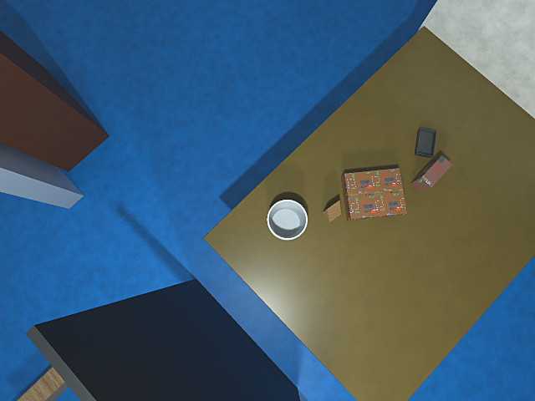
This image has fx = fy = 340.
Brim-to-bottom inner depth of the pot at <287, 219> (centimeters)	9.7
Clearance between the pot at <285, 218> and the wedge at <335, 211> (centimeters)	6.8
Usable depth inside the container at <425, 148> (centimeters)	2.1
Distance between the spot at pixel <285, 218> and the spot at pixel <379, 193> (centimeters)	31.8
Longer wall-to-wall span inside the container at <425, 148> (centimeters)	8.9
